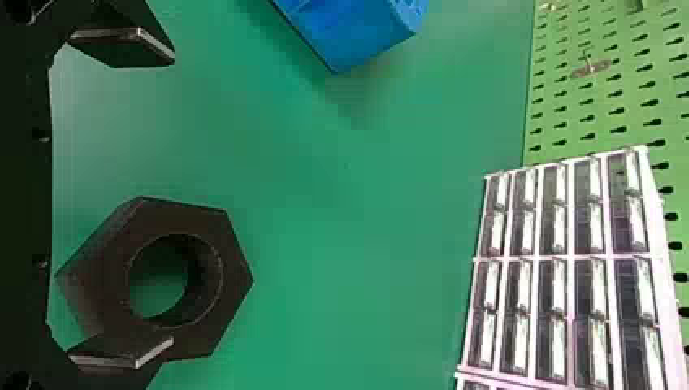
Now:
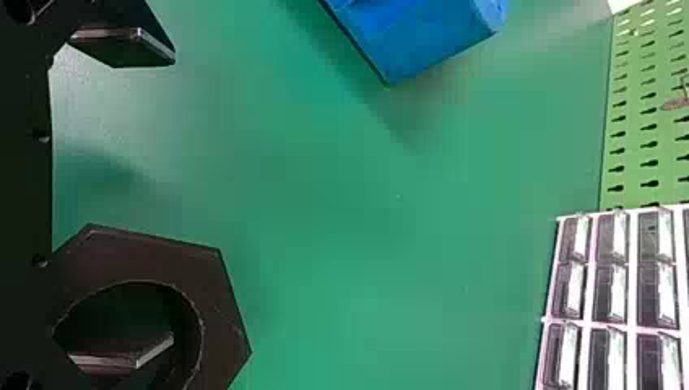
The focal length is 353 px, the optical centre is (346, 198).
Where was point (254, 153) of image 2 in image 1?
[231, 139]
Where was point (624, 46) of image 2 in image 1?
[543, 19]
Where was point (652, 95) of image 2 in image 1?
[564, 64]
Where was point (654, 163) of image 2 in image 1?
[563, 125]
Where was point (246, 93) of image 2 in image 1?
[220, 90]
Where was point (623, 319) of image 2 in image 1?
[531, 251]
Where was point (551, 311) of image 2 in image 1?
[480, 251]
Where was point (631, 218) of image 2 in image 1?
[539, 172]
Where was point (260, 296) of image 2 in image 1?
[247, 250]
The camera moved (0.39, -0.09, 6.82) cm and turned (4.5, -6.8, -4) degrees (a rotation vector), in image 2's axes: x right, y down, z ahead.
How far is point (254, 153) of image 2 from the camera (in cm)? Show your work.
Same point in image 1: (231, 139)
Lens distortion: small
Corrected for the turn = (231, 139) rotated by (-4.5, 6.8, 4) degrees = (280, 162)
Shift in x = 280 - 254 = 26 px
Pixels from centre = 280 - 346 = -66 px
Depth = (focal length * move right - pixels from centre * move ahead) / shift = (353 * 0.39 - (-66) * 6.82) / 26 = (137.67 - (-450.12)) / 26 = 587.79 / 26 = 22.6 cm
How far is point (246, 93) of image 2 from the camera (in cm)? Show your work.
Same point in image 1: (220, 90)
Lens distortion: small
Corrected for the turn = (220, 90) rotated by (-4.5, 6.8, 4) degrees = (274, 116)
Shift in x = 274 - 246 = 28 px
Pixels from centre = 274 - 346 = -72 px
Depth = (focal length * move right - pixels from centre * move ahead) / shift = (353 * 0.39 - (-72) * 6.82) / 28 = (137.67 - (-491.04)) / 28 = 628.71 / 28 = 22.5 cm
